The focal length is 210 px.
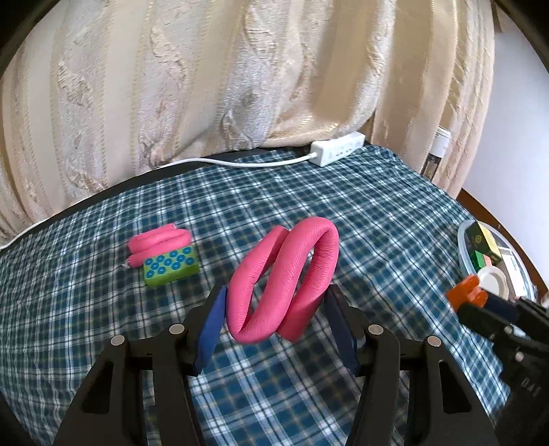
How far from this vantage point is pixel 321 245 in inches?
4.54

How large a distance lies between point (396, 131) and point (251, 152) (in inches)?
17.61

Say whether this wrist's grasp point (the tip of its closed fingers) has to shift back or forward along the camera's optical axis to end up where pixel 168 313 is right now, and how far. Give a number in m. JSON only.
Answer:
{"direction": "forward", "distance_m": 0.040}

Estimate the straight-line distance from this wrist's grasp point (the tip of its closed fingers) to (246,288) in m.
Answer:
0.025

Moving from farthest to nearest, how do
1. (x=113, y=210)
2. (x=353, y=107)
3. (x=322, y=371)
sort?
(x=353, y=107)
(x=113, y=210)
(x=322, y=371)

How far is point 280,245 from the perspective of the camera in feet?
0.393

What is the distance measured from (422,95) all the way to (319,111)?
334 mm

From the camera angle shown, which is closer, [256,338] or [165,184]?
[256,338]

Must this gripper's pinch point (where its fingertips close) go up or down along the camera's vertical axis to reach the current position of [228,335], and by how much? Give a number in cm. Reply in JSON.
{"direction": "down", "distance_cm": 5.3}

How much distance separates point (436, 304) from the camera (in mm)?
182

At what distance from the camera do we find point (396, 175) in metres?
0.391

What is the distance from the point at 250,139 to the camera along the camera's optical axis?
0.363 m

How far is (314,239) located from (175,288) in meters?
0.154

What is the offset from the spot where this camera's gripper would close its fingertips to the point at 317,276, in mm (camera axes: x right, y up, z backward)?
(24, 11, 18)

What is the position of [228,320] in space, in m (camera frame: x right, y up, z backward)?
(-0.026, -0.048, -0.107)

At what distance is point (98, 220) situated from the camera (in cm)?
25.5

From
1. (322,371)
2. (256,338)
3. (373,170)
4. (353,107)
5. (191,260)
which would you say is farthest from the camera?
(373,170)

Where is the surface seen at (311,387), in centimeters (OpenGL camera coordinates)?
(2.9, -12.2, -13.3)

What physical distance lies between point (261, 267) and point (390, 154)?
1.687 feet

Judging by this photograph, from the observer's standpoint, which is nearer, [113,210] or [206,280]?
[206,280]

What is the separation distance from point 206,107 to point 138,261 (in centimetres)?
25.1

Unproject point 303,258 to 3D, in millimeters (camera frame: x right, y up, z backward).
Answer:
(15, -14, -110)

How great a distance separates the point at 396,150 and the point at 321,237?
1.970 ft

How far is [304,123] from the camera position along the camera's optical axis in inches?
15.40

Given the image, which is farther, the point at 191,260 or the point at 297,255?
the point at 191,260

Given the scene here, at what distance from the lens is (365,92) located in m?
0.300

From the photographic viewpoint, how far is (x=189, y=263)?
0.647ft
